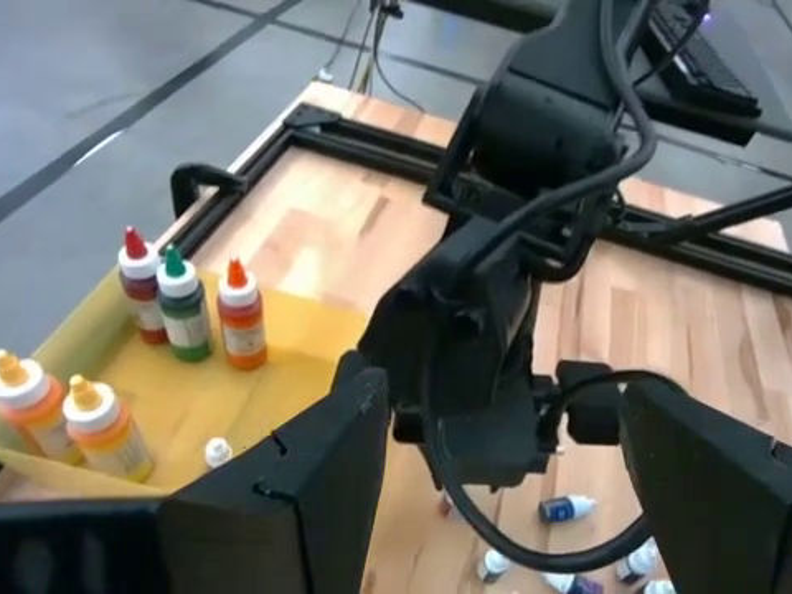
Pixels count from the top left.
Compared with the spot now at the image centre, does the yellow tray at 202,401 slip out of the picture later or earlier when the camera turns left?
later
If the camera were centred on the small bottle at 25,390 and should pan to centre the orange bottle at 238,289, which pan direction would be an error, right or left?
left
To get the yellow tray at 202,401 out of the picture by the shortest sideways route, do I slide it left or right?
left
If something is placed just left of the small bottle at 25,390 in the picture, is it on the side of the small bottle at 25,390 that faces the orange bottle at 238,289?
no
